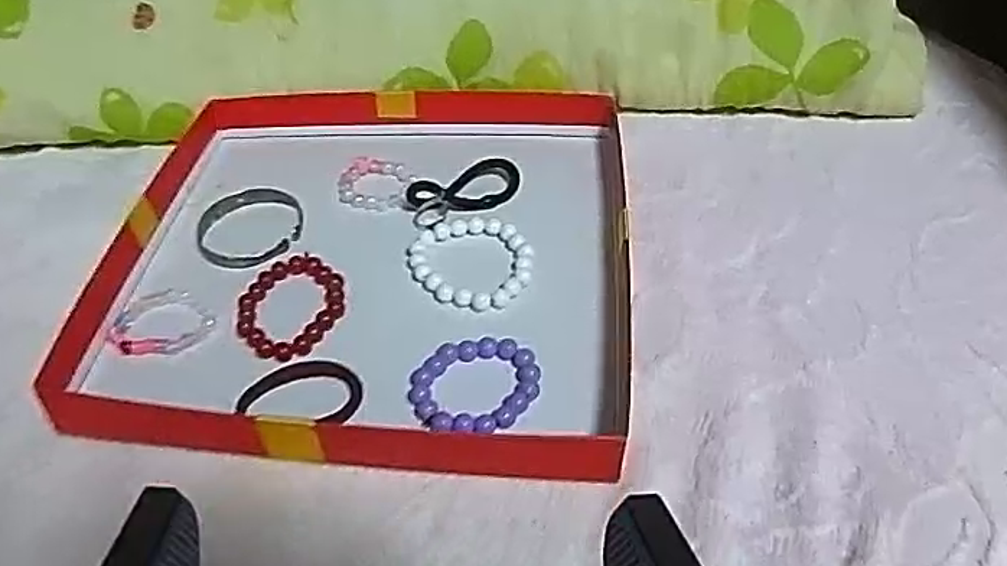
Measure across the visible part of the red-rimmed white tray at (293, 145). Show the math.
True size ~ 27.8 cm
Opposite edges: (101, 257), (626, 290)
Apparent size = sqrt((626 - 101)**2 + (290 - 257)**2) = 526 px
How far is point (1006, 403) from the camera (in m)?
0.359
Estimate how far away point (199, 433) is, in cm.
37.9
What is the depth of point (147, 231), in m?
0.500
